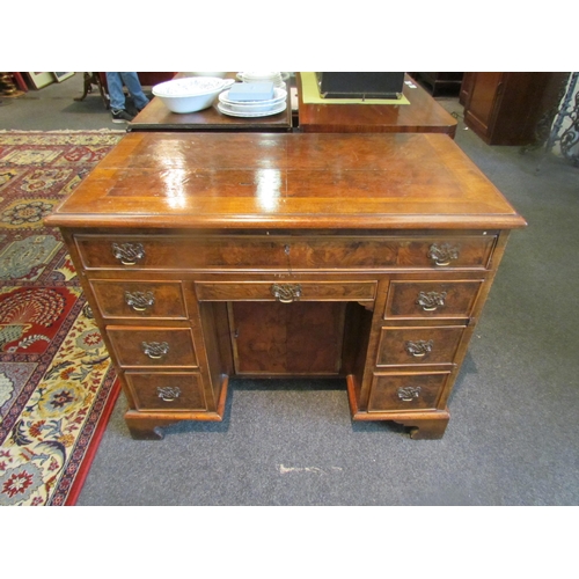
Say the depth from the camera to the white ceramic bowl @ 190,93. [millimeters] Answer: ~1863 millimeters
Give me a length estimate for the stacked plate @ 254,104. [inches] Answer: ~9.9 inches
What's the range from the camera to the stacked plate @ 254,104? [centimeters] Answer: ~183.8 centimeters
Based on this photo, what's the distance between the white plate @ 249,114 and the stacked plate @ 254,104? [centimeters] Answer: ~3.6 centimeters
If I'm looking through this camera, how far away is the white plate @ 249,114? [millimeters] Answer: ~1846 millimeters
